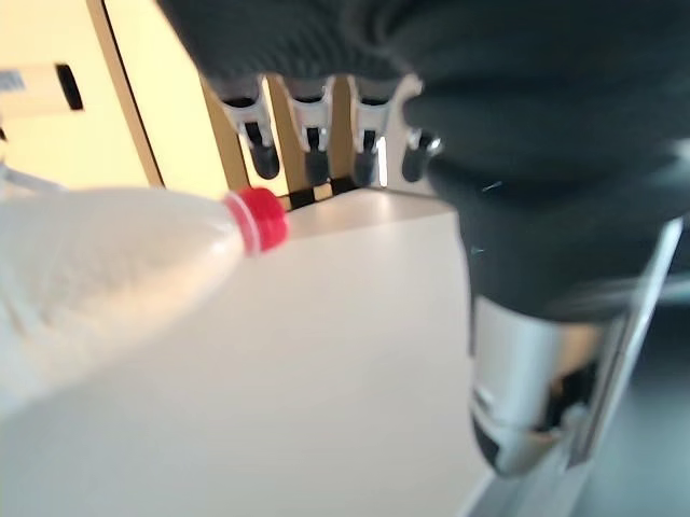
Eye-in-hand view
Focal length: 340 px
- For this image, determine the depth of the surface at (x=392, y=17).
1) 3.1 cm
2) 9.7 cm
3) 5.5 cm
- 3
- Say whether the surface at (x=267, y=63) is located less than 10 cm from the camera that shot this.
1) Yes
2) No
- 1
- What's the z-distance of the surface at (x=496, y=387) from the camera?
1) 12.6 cm
2) 4.6 cm
3) 7.6 cm
- 3
- Depth of the surface at (x=444, y=115) from the viewer?
1) 3.7 cm
2) 6.1 cm
3) 10.0 cm
- 2
- Is the surface at (x=561, y=311) nearer the camera than the surface at (x=364, y=177) is?
1) Yes
2) No
- 1
